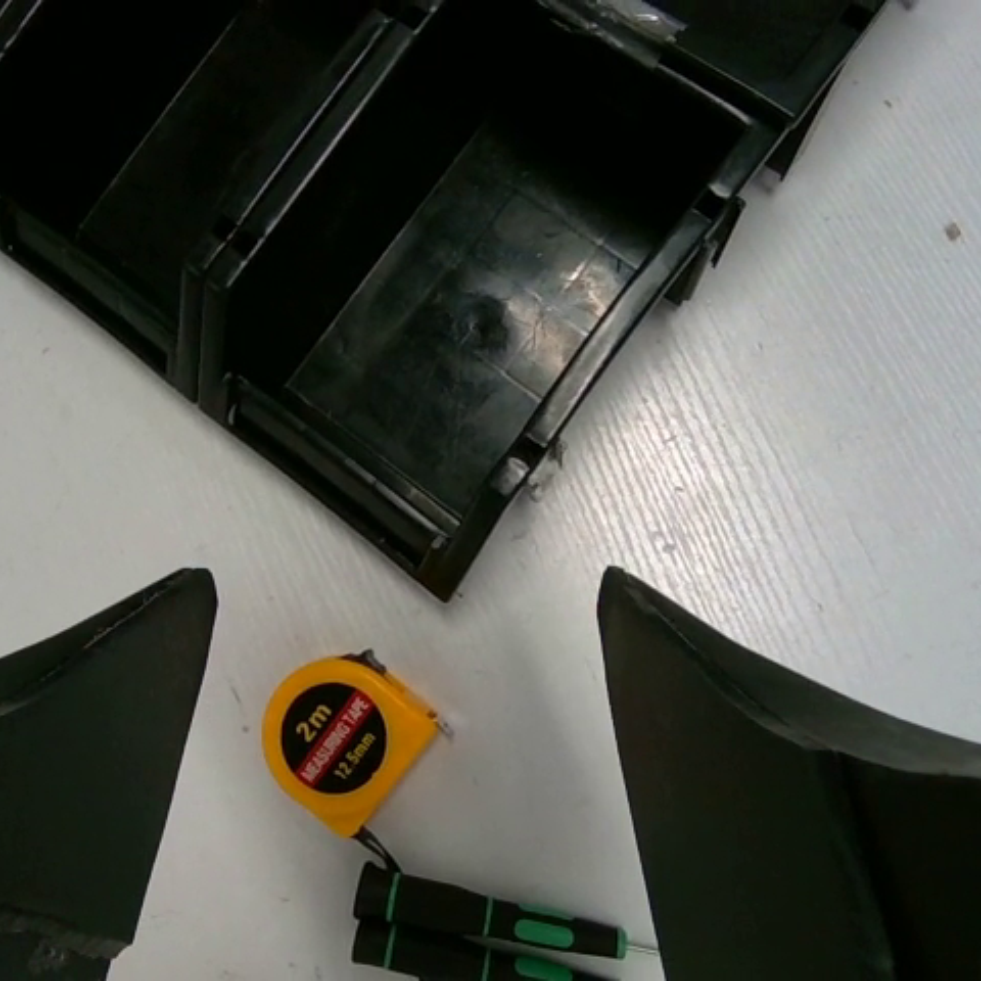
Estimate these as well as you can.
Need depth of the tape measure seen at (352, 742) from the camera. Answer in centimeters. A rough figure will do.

Roughly 29 centimeters

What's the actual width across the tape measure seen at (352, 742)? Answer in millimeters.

Roughly 56 millimeters

